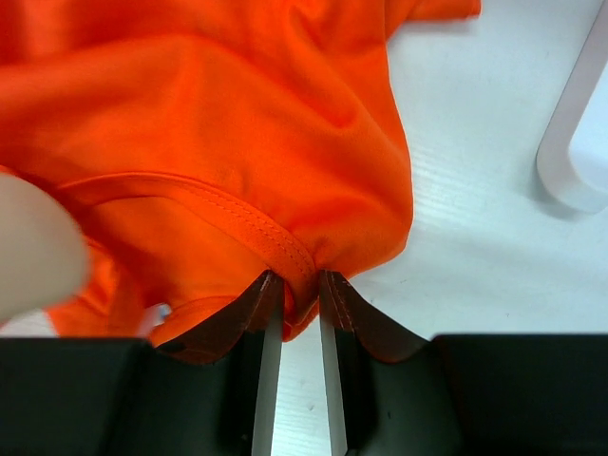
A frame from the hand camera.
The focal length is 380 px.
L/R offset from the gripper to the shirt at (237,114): left by 27 mm
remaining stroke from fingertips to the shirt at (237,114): 58 mm
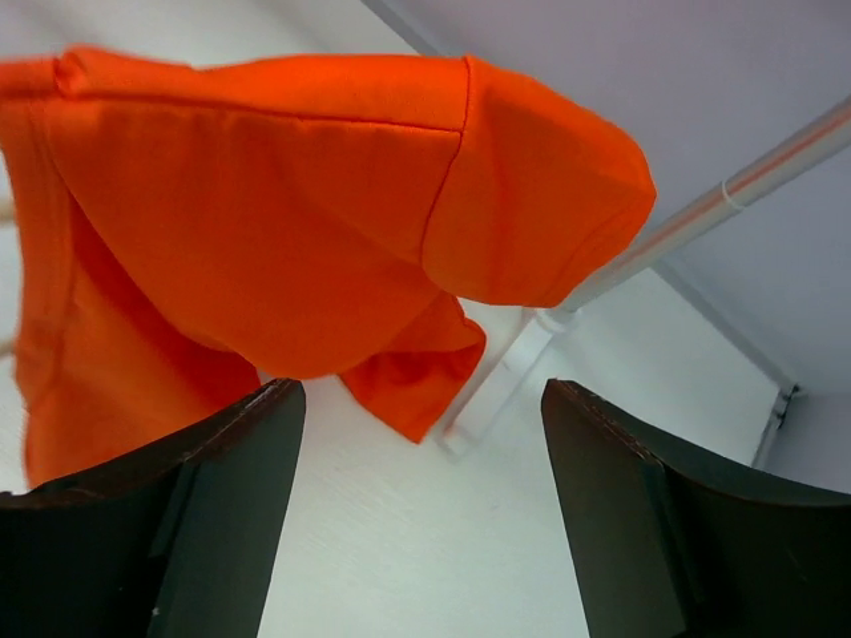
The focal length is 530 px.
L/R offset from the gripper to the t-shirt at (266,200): left by 55 mm
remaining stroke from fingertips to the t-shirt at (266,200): 69 mm
